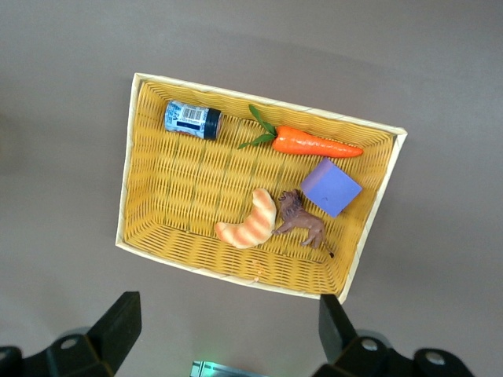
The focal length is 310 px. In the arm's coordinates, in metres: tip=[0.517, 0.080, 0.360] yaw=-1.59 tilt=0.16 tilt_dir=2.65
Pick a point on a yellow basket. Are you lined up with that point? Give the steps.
Yellow basket: pixel (185, 184)
Where the gripper would land: (259, 171)
Offset right in the image ~ -0.126 m
Offset up in the image ~ -0.021 m
Image right, in the arm's axes = (cos(yaw), sin(yaw)) = (cos(-1.59), sin(-1.59)) = (-0.019, -1.000)
Image up, in the arm's axes = (-sin(yaw), cos(yaw)) = (1.000, -0.019)
Move = offset right * image right + offset up * image up = -0.126 * (-0.019, -1.000) + (-0.021) * (1.000, -0.019) = (-0.019, 0.126) m
Goal = tip + move = (0.517, 0.080) + (-0.019, 0.126) = (0.498, 0.206) m
Length of the move = sqrt((-0.019)**2 + 0.126**2) = 0.127 m
Lined up (within 0.02 m)? 0.127 >= 0.02, so no
